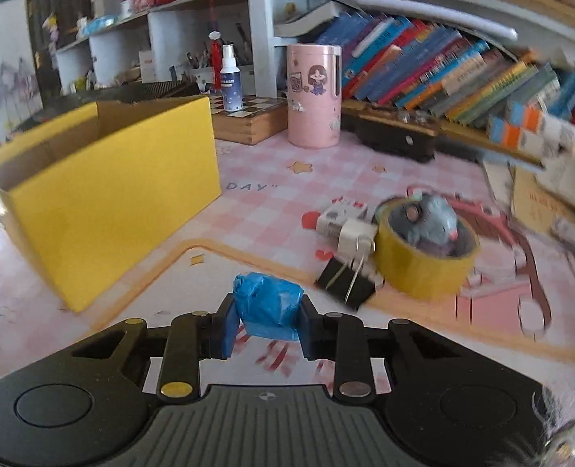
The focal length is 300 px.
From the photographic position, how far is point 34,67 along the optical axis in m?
1.478

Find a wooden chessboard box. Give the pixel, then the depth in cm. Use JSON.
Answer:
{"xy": [248, 118], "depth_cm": 44.2}

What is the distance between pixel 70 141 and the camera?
0.337 m

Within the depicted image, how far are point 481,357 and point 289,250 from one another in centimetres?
21.2

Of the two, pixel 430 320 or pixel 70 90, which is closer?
pixel 430 320

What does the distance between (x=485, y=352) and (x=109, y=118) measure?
19.17 inches

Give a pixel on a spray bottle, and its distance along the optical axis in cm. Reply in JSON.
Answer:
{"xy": [230, 81], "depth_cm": 44.3}

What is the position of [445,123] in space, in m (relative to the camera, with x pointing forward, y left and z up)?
(0.473, -0.291, 0.196)

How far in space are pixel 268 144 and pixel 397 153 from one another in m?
0.201

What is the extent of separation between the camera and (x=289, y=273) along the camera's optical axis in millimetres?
245

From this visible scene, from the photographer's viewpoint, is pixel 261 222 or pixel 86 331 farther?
pixel 261 222

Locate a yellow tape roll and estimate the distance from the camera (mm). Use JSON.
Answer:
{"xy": [419, 272], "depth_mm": 208}

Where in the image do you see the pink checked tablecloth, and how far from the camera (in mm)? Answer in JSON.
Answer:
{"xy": [268, 171], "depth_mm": 392}

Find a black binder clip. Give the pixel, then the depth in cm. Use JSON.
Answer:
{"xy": [348, 281], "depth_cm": 21.8}

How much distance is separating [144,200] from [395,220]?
210mm

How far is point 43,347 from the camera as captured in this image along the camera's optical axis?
17.0 centimetres

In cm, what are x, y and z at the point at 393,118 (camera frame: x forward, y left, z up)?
(41.9, -16.3, 17.4)

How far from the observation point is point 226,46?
0.412 metres

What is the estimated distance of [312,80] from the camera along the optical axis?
0.389 meters

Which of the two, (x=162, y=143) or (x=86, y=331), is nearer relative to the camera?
(x=86, y=331)

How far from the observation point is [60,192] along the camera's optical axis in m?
0.160

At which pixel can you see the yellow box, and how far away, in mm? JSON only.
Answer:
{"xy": [114, 211], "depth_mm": 211}

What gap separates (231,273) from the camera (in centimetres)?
24.5
